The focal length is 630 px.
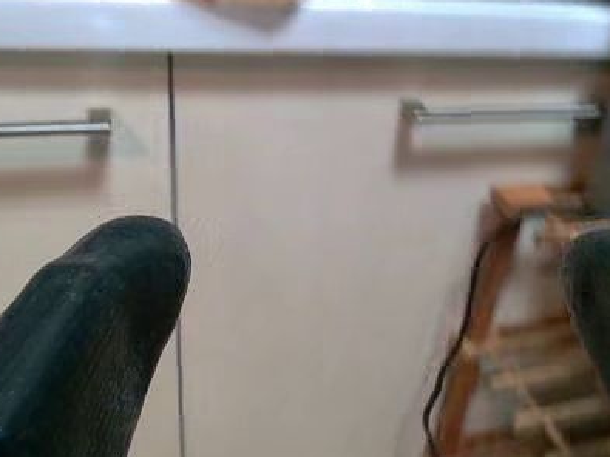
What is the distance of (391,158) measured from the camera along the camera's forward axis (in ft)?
1.78

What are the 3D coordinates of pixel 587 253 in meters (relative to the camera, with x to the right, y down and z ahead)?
(0.043, 0.004, 0.095)

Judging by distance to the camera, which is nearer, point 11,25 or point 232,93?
point 11,25

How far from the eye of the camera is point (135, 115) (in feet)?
1.53

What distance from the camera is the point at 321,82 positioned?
0.49 meters

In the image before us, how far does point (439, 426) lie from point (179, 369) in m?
0.32

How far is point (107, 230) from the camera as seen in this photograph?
0.09 m

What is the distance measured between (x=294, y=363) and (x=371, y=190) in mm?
205

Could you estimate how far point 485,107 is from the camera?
535 millimetres

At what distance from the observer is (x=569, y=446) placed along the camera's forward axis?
55.6 centimetres

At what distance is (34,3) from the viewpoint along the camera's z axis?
39.9cm

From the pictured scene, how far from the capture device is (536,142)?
0.57m

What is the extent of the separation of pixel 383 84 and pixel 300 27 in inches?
3.59

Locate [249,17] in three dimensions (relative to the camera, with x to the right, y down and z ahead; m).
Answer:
(-0.039, -0.149, 0.436)

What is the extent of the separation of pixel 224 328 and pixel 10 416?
0.55 m

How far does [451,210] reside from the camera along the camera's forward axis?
1.934 feet

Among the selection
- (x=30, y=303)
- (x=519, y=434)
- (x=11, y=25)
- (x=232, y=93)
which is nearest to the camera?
(x=30, y=303)

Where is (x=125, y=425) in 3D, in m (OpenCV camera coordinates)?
(-0.024, 0.026, 0.085)

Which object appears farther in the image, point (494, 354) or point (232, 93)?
point (494, 354)

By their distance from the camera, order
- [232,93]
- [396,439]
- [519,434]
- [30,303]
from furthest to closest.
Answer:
1. [396,439]
2. [519,434]
3. [232,93]
4. [30,303]

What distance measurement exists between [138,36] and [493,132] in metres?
0.31

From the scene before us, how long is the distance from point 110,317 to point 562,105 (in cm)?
55.7

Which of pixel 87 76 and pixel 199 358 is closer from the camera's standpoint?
pixel 87 76
